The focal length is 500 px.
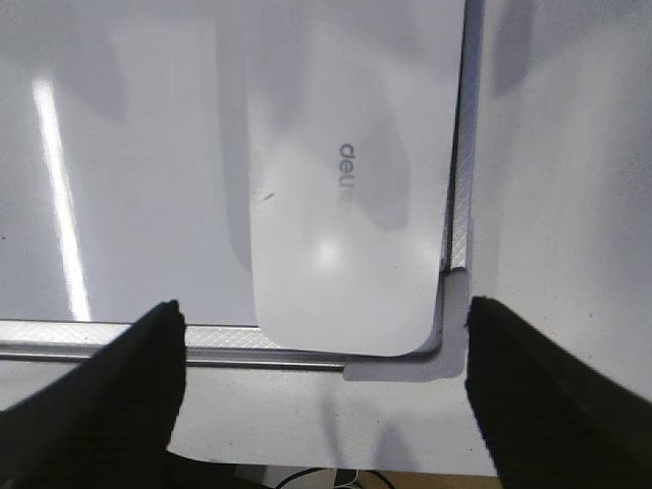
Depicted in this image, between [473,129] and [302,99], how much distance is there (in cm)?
6.6

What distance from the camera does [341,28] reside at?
0.508 feet

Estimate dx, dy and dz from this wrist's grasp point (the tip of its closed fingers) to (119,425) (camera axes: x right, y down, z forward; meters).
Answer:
(-0.034, 0.008, -0.037)

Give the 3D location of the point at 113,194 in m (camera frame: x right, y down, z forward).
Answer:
(-0.088, -0.013, 0.206)

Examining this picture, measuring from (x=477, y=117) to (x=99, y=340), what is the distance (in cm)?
18.5

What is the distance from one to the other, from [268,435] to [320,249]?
4.61 inches

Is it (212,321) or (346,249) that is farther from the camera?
(212,321)

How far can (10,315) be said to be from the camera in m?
0.227

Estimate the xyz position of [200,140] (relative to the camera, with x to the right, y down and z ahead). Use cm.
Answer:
(-5.0, -3.4, 19.6)

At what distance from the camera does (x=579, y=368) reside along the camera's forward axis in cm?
8.7

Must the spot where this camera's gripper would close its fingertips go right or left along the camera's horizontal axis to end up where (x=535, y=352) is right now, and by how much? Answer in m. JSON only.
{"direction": "right", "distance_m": 0.039}

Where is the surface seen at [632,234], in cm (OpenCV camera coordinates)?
(11.7, 0.3, 19.4)

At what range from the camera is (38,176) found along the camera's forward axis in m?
0.207

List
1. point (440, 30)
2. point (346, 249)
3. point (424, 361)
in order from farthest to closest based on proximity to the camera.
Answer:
point (424, 361) → point (346, 249) → point (440, 30)

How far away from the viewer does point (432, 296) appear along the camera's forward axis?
17.3 cm

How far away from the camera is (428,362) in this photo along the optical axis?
204 mm

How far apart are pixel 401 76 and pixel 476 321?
0.082 m

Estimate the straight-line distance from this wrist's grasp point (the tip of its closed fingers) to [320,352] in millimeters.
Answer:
98

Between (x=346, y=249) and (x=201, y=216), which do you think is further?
(x=201, y=216)

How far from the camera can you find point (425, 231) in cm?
16.8

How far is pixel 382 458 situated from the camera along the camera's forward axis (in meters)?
0.240

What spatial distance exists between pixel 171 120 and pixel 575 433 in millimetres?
170

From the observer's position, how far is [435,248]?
0.169 meters

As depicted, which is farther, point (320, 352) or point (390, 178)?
point (320, 352)

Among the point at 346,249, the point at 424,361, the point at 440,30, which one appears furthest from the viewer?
the point at 424,361

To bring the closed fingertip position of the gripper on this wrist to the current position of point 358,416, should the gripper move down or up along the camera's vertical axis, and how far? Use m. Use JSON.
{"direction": "down", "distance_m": 0.063}

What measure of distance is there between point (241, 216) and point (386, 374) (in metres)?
0.088
